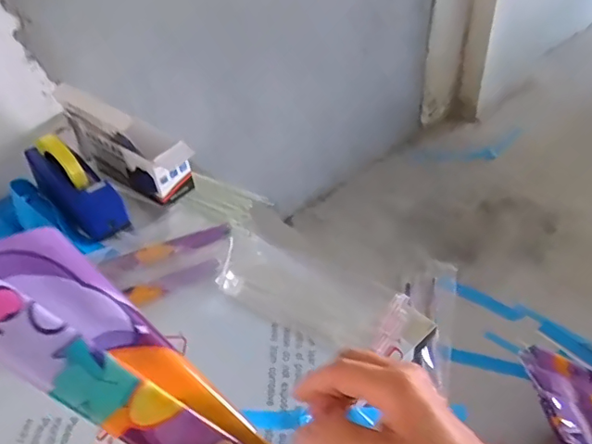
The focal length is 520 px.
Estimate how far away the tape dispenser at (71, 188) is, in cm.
91.3
